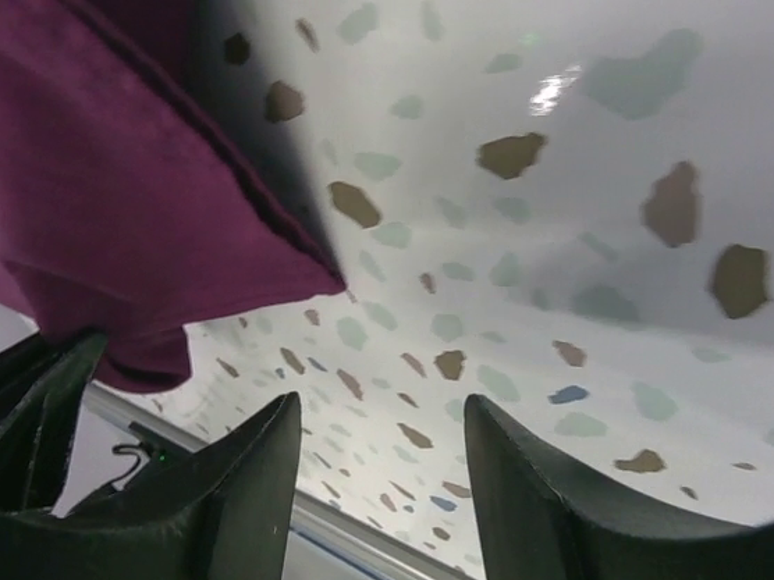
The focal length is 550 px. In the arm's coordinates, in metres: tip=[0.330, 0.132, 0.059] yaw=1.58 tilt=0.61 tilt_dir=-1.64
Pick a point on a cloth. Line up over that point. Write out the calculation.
Cloth: at (95, 205)
Spot straight below the gripper: (474, 298)
Error right in the picture ≈ -0.110 m
Error up in the picture ≈ 0.024 m
Picture right, in the arm's axes = (cos(yaw), sin(yaw)) = (cos(1.58), sin(1.58)) = (-0.009, 1.000)
Picture up, in the arm's axes = (-sin(yaw), cos(yaw)) = (-1.000, -0.009)
Move = error right × picture right + error up × picture up = -0.110 × (-0.009, 1.000) + 0.024 × (-1.000, -0.009) = (-0.023, -0.110) m
Goal = tip + move = (0.330, 0.132) + (-0.023, -0.110) = (0.307, 0.022) m
Length of the move = √((-0.023)² + (-0.110)²) = 0.112 m
Lined up before the move (within 0.02 m)? 0.112 ≥ 0.02, so no
